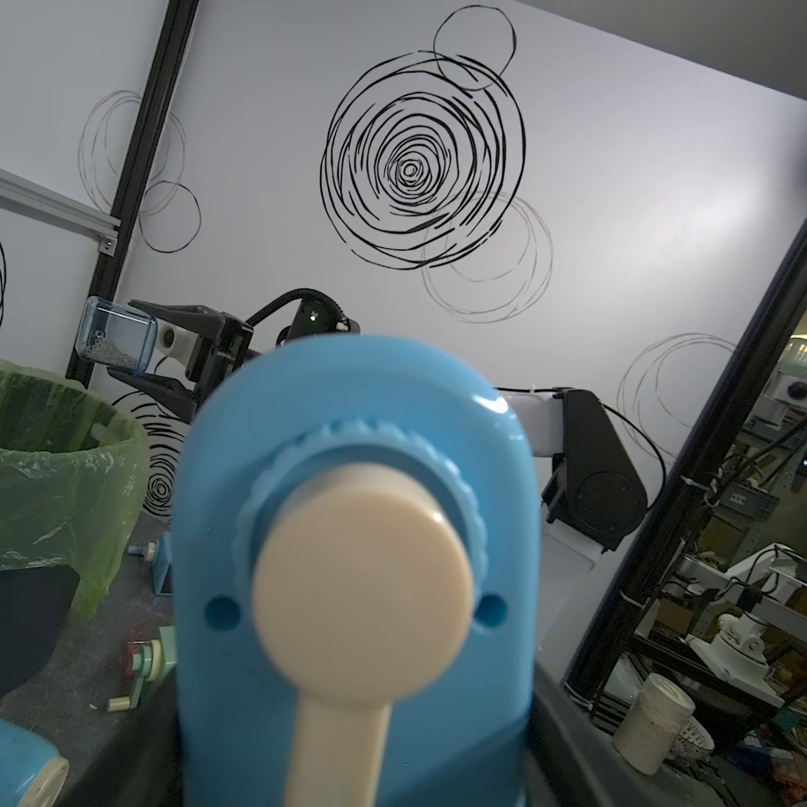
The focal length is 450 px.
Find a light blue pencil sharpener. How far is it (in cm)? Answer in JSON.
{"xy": [358, 511], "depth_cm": 5.6}
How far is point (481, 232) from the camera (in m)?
0.71
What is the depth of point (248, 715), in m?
0.07
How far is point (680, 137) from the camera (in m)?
0.66
